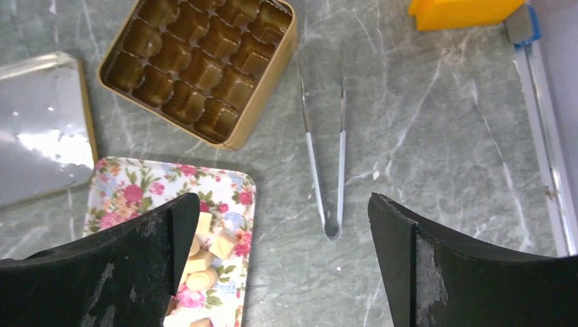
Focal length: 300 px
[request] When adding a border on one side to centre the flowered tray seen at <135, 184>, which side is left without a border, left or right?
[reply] right
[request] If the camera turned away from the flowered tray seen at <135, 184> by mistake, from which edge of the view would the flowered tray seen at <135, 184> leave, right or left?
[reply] left
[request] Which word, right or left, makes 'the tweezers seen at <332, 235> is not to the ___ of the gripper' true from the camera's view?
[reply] left
